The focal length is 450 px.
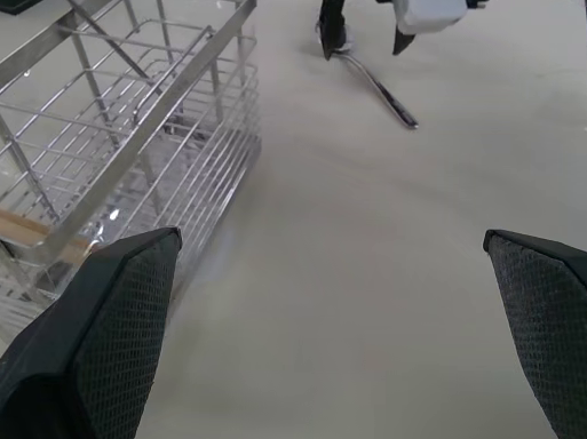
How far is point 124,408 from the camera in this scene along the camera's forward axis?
0.070 metres

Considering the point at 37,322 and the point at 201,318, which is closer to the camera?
the point at 37,322

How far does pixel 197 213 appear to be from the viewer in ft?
0.926

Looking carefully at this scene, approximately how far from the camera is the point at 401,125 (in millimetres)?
391

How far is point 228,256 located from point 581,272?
9.58 inches

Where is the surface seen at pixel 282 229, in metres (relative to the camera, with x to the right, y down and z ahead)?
(-0.008, 0.007, 0.314)

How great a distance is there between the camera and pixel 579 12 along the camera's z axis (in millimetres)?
560

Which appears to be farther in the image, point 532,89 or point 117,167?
point 532,89

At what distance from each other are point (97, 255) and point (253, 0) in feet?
0.726

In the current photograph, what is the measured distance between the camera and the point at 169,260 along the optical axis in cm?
9.6

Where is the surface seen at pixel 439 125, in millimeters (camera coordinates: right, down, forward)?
(127, -82, 393)

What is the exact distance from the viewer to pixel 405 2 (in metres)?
0.317

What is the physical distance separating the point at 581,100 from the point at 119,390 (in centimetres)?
49.7

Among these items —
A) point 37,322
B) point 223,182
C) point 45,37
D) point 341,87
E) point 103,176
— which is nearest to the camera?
point 37,322

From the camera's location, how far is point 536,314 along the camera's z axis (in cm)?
8.3

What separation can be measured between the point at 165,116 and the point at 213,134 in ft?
0.184

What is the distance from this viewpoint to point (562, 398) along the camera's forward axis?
0.075m

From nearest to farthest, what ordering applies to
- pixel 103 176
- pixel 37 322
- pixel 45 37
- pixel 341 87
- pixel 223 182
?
pixel 37 322 < pixel 103 176 < pixel 45 37 < pixel 223 182 < pixel 341 87

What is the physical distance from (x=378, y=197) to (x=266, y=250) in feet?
0.313

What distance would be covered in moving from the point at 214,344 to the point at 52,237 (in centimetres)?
13.3

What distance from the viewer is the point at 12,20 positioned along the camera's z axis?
48.5 centimetres

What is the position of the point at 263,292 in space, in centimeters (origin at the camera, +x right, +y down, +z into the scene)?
(-1.9, 4.5, 28.3)

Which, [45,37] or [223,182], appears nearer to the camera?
[45,37]
